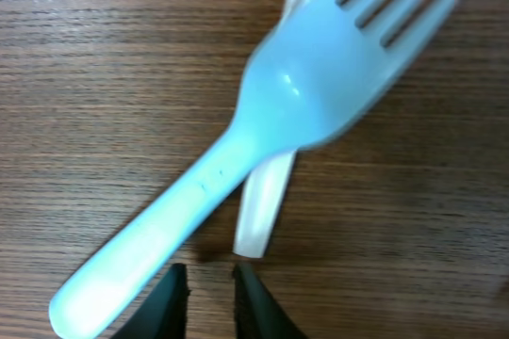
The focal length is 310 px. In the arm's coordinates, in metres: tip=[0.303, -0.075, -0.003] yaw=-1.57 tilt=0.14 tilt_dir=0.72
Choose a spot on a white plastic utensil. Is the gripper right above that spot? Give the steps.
White plastic utensil: at (322, 69)
Where the gripper would land: (213, 260)
Gap right in the picture ≈ 0.026 m
Gap up in the picture ≈ 0.062 m
Picture right, in the arm's axes = (cos(yaw), sin(yaw)) = (cos(-1.57), sin(-1.57)) = (0.001, -1.000)
Picture up, in the arm's axes = (-sin(yaw), cos(yaw)) = (1.000, 0.001)
Move = gap right × picture right + gap up × picture up = 0.026 × (0.001, -1.000) + 0.062 × (1.000, 0.001) = (0.062, -0.026) m
New position = tip + move = (0.303, -0.075) + (0.062, -0.026) = (0.365, -0.101) m
Distance to move = √(0.062² + (-0.026)²) = 0.067 m
Lined up (within 0.02 m)? 0.067 ≥ 0.02, so no
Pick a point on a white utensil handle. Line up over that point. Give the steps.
White utensil handle: at (94, 296)
Where the gripper would land: (213, 260)
Gap right in the picture ≈ -0.039 m
Gap up in the picture ≈ -0.010 m
Picture right, in the arm's axes = (cos(yaw), sin(yaw)) = (cos(-1.57), sin(-1.57)) = (0.001, -1.000)
Picture up, in the arm's axes = (-sin(yaw), cos(yaw)) = (1.000, 0.001)
Move = gap right × picture right + gap up × picture up = -0.039 × (0.001, -1.000) + (-0.010) × (1.000, 0.001) = (-0.010, 0.039) m
New position = tip + move = (0.303, -0.075) + (-0.010, 0.039) = (0.293, -0.036) m
Distance to move = √((-0.010)² + 0.039²) = 0.040 m
Already lined up (within 0.02 m)? 0.040 ≥ 0.02, so no
